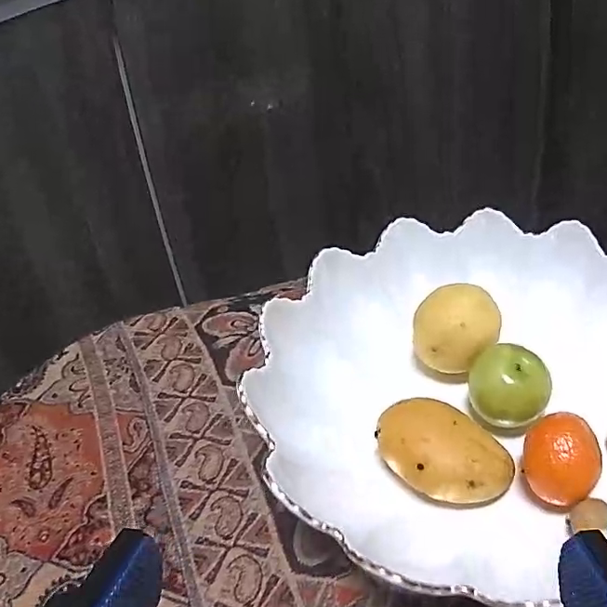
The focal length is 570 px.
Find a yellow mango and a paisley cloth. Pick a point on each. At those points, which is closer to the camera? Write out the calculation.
Yellow mango: pixel (443, 451), depth ≈ 28.2 cm
Paisley cloth: pixel (200, 457), depth ≈ 33.6 cm
Compare the depths: 28.2 < 33.6
Closer to the camera: yellow mango
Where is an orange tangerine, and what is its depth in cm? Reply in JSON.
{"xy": [562, 457], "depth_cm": 26.9}
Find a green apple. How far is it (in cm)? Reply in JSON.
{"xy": [508, 383], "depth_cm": 30.5}
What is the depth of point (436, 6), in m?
0.462
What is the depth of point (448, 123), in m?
0.556
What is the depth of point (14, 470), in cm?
33.2
